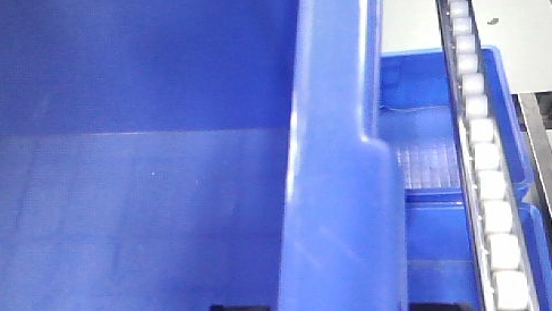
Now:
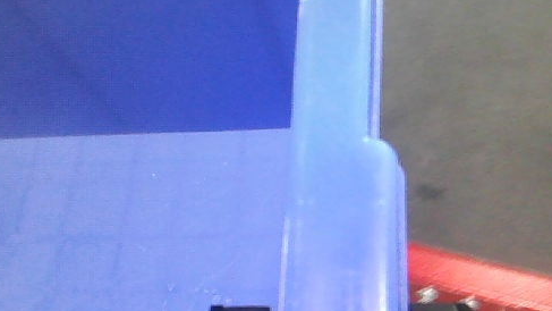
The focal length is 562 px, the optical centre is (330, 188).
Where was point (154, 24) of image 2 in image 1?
[155, 15]
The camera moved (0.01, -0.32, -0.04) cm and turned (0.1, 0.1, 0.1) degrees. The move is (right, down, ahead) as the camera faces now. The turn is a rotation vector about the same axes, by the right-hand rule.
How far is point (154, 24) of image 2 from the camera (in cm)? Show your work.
In image 1: (155, 15)
Lens distortion: small
Without the rotation = (155, 15) rotated by (-0.1, -0.1, -0.1) degrees = (154, 16)
Parallax in y = 16 - 24 = -8 px, too small to triangulate
Depth by eye ≈ 24.8 cm
